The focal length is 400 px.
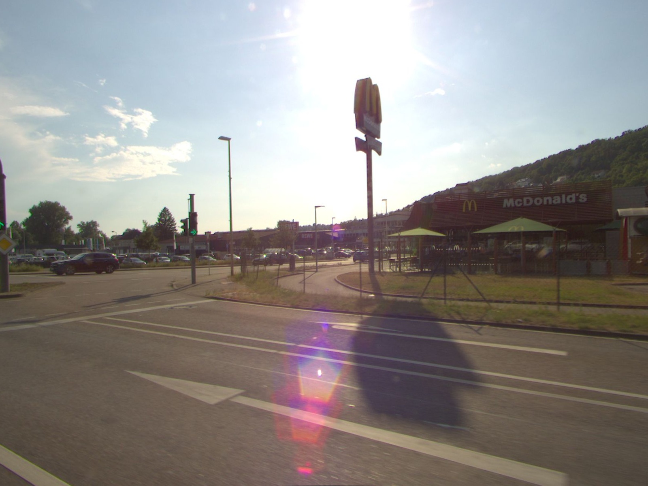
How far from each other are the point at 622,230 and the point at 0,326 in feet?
91.9

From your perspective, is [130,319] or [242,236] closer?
[130,319]

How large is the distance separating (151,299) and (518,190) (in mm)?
28426

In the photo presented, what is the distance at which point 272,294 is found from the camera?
42.9 feet

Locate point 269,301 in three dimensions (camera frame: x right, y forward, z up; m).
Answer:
(-1.59, 11.67, -1.65)

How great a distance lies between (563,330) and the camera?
7300mm

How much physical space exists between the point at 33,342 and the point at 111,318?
2.43m

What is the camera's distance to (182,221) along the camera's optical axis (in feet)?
62.2

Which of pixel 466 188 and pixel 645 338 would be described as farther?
pixel 466 188

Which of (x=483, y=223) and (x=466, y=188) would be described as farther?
(x=466, y=188)

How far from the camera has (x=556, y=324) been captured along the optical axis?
766 centimetres

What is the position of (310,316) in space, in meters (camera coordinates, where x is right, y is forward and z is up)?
(-0.32, 9.48, -1.68)

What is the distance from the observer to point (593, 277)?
20.1m

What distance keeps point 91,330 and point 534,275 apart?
21303mm

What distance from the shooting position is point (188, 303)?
39.1 feet

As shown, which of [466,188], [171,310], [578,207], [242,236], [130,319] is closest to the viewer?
[130,319]

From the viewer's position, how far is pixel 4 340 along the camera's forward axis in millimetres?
7027

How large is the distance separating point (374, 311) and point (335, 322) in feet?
4.43

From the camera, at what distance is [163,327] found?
8166 mm

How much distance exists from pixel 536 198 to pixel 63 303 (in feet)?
101

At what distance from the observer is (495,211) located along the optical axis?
31699mm

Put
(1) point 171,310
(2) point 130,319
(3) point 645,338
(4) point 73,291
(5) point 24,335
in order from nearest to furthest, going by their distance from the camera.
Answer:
(3) point 645,338
(5) point 24,335
(2) point 130,319
(1) point 171,310
(4) point 73,291

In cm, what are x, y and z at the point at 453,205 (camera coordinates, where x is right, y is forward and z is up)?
(1104, 3384, 302)
